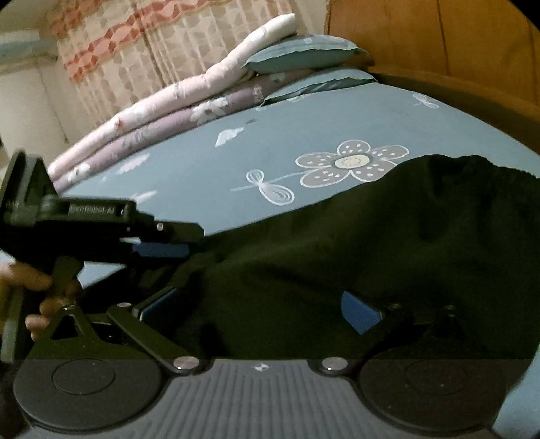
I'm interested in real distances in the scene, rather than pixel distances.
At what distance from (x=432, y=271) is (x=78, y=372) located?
154mm

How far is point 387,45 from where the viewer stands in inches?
21.56

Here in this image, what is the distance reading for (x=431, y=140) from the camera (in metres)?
0.289

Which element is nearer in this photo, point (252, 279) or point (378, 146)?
point (252, 279)

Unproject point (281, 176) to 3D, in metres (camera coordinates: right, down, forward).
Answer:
(0.025, -0.074, 0.330)

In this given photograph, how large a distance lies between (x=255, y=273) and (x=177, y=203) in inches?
10.21

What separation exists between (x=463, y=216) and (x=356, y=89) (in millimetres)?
718

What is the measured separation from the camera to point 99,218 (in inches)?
5.12

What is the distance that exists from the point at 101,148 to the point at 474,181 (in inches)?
51.14

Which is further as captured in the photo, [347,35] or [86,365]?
[347,35]

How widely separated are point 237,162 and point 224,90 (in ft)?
2.039

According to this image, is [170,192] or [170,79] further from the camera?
[170,79]

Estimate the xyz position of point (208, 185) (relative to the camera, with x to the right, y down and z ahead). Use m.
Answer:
(-0.083, -0.072, 0.380)

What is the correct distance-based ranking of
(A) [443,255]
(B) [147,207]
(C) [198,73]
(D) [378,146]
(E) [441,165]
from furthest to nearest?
(C) [198,73] → (B) [147,207] → (D) [378,146] → (E) [441,165] → (A) [443,255]

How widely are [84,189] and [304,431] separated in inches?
42.01

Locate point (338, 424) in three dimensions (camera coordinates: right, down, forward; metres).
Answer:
(0.015, 0.037, 0.037)

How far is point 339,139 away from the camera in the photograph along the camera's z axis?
0.377m

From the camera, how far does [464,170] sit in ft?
0.442

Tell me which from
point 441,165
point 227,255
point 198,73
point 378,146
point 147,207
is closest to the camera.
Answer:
point 441,165

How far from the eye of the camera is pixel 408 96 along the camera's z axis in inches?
18.78

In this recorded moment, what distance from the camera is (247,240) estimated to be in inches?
8.28

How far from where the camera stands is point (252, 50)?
2.375 feet

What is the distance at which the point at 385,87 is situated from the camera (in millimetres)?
604
